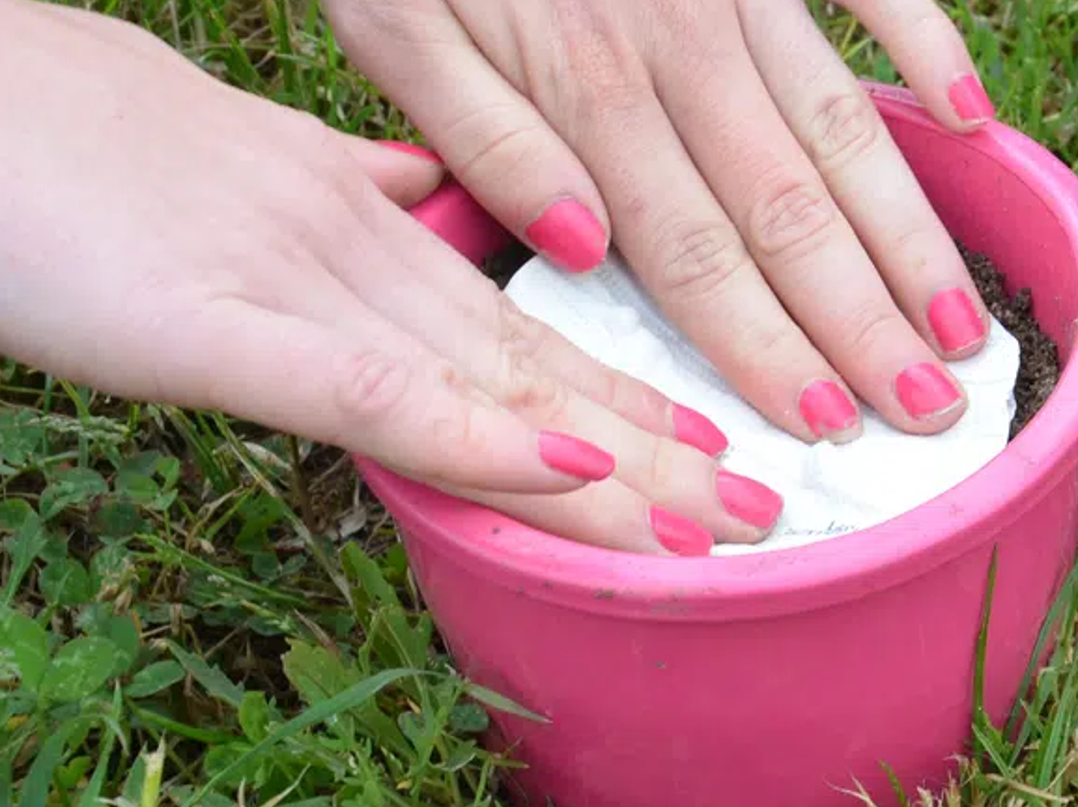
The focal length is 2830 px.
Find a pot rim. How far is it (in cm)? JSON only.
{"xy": [851, 550], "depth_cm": 50.6}
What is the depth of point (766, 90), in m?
0.610
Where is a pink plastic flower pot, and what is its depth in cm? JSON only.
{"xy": [809, 621], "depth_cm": 51.4}
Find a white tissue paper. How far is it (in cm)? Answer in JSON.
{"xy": [751, 438], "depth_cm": 58.8}
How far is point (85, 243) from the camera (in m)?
0.503
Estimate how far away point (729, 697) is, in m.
0.527
